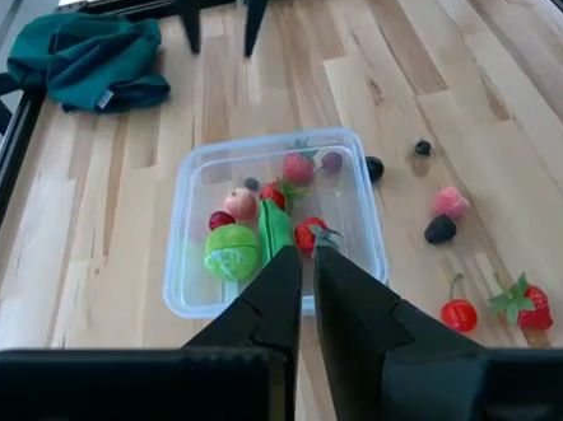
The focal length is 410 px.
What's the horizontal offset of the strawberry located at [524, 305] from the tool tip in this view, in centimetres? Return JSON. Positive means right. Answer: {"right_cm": 18.0}
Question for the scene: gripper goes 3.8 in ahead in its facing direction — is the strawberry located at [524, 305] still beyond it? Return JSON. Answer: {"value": true}
